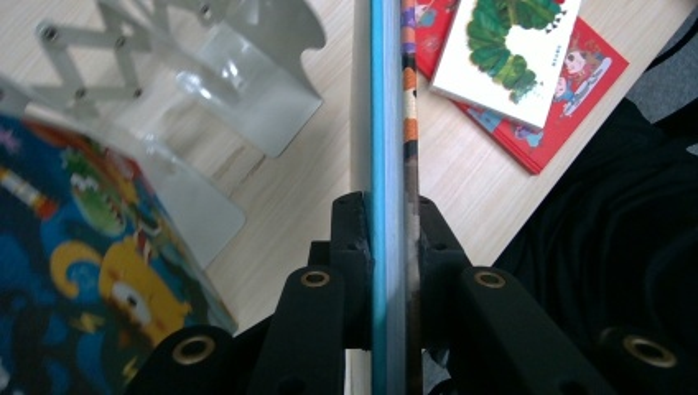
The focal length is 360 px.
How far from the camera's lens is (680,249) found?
0.389 meters

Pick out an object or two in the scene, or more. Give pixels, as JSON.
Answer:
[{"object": "clear expandable book rack", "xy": [204, 74]}]

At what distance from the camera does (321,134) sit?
1.258 feet

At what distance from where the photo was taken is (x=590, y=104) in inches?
15.74

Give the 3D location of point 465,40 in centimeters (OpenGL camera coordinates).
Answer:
(12.3, 16.7, -37.7)

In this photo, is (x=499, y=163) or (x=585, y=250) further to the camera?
(x=585, y=250)

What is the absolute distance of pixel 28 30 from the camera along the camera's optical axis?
1.201 ft

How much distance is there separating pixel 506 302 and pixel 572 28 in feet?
1.436

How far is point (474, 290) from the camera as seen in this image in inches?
2.74

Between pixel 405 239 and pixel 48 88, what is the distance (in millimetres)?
288

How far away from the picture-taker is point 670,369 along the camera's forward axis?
0.052 meters

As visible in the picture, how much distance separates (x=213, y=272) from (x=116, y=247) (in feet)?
0.446

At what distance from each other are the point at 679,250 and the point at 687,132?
0.313 m

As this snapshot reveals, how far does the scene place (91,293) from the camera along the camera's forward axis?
0.201 meters

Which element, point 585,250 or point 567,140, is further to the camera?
point 585,250

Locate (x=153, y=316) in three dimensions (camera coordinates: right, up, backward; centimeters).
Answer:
(-13.2, -8.1, -24.1)

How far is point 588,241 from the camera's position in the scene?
1.478ft

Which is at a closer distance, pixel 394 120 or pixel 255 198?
pixel 394 120
